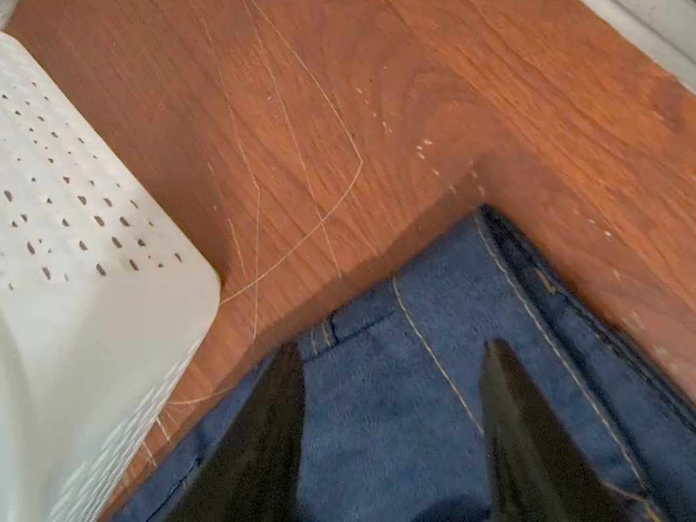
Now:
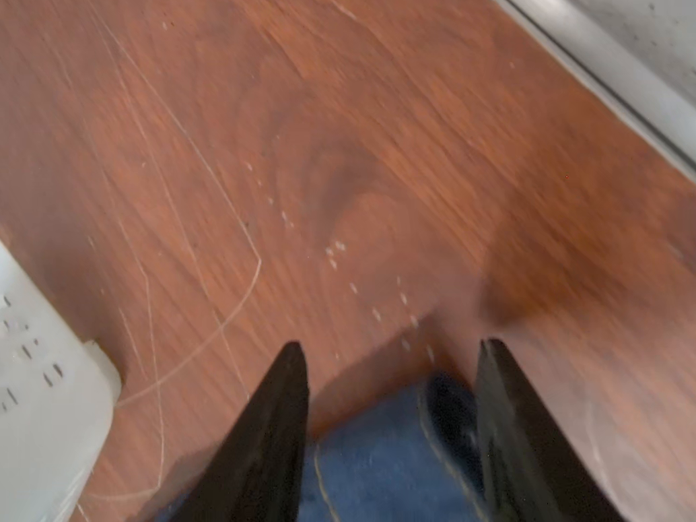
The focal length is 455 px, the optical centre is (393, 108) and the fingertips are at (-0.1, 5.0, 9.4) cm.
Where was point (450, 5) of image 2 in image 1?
out of view
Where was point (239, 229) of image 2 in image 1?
[347, 139]
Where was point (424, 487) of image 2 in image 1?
[479, 283]
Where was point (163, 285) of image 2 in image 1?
[274, 194]
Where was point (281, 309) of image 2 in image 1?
[375, 197]
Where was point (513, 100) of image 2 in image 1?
[555, 30]
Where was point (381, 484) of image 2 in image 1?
[447, 289]
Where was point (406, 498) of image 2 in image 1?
[464, 298]
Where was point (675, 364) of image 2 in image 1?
[662, 193]
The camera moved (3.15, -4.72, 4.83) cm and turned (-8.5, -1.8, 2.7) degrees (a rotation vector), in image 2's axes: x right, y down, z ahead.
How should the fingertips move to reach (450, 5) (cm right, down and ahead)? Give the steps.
Same point in image 1: out of view, so can't triangulate
Depth by eye ≈ 9.8 cm
Right of the camera = (x − centre x) × depth / focal length = (450 − 393) × 9.8 / 455 = 1.2 cm
Down from the camera = (y − centre y) × depth / focal length = (5 − 108) × 9.8 / 455 = -2.2 cm
Offset = (right, down, depth) − fingertips = (1.2, -2.2, 9.8) − (-0.1, 5.0, 9.4) = (1.3, -7.2, 0.4) cm
If I closed now, would that point be between the fingertips? no
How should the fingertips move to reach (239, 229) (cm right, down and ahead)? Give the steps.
Same point in image 1: (347, 139)
Lens distortion: small
Corrected for the turn = (347, 139) rotated by (8.5, 1.8, -2.7) degrees = (361, 73)
Shift in y = 73 − 229 = -156 px
Pixels from centre = 73 − 108 = -35 px
Depth = (focal length × move down − pixels from centre × move ahead) / shift = (455 × (-4.72) − (-35) × 4.83) / (-156) = (-2147.6 − (-169.05)) / (-156) = -1978.55 / (-156) = 12.7 cm
Right of the camera ≈ -4.3 cm
Down from the camera ≈ 3.2 cm
Offset = (right, down, depth) − fingertips = (-4.3, 3.2, 12.7) − (-0.1, 5.0, 9.4) = (-4.2, -1.8, 3.3) cm
If I closed now, would that point be between the fingertips? no
